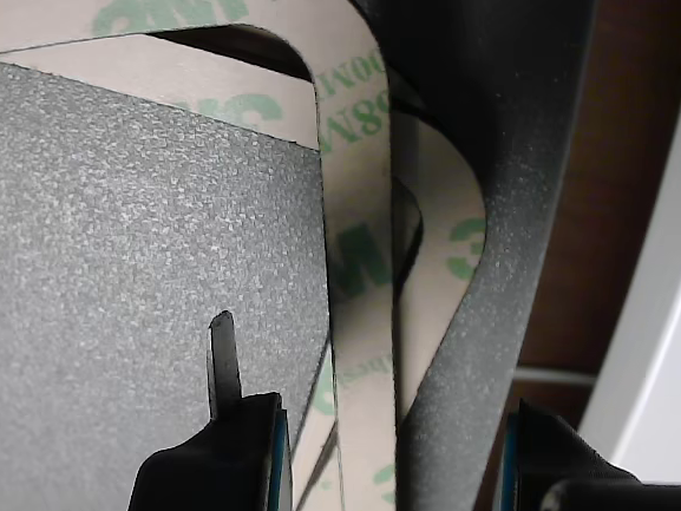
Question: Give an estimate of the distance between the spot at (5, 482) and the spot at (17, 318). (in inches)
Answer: 2.1

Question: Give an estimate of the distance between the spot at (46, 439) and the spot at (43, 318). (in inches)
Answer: 1.4

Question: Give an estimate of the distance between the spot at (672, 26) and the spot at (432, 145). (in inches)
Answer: 13.2

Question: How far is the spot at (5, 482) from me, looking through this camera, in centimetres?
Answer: 18.1

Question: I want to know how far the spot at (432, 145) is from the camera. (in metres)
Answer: 0.125

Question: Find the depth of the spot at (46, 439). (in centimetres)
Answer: 17.3

